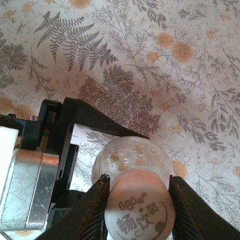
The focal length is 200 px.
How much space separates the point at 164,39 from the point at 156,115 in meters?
0.143

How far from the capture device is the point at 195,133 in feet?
1.110

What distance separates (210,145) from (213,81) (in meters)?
0.118

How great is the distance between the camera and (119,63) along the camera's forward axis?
0.354 metres

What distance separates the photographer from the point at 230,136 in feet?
1.103

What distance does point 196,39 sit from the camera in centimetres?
35.4

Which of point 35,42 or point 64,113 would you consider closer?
point 64,113

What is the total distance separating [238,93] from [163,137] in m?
0.163

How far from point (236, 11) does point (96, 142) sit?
14.34 inches

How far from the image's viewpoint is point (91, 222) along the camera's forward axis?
0.212ft

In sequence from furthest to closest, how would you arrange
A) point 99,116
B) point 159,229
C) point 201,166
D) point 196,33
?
point 196,33 > point 201,166 > point 99,116 > point 159,229

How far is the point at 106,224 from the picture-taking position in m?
0.083

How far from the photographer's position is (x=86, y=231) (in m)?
0.058

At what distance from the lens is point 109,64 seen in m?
0.354

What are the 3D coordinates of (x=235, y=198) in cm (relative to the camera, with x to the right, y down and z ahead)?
(20.5, 13.9, 32.6)

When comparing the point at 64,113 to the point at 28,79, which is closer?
the point at 64,113

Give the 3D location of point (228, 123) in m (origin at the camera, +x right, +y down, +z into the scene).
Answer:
(0.197, 0.007, 0.338)
